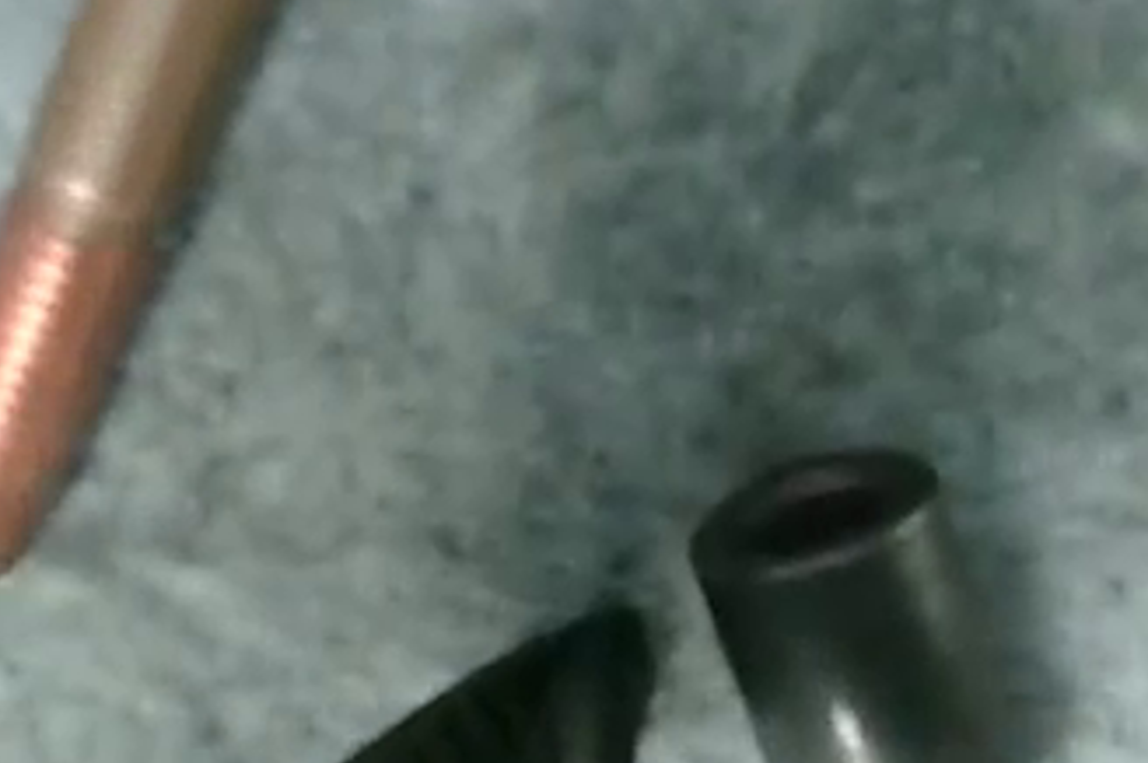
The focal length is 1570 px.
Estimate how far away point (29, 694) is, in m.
0.110
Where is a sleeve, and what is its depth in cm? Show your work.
Position in the image: (869, 705)
Edge pixels: (763, 757), (984, 688)
Size in pixels = √((984 − 763)² + (757 − 688)²) = 232 px
Physical size ≈ 1.5 cm
Distance from the camera = focal length × physical size / size in pixels = 1570 × 1.5 / 232 = 10.2 cm
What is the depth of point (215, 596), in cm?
10.8
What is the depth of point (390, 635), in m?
0.110
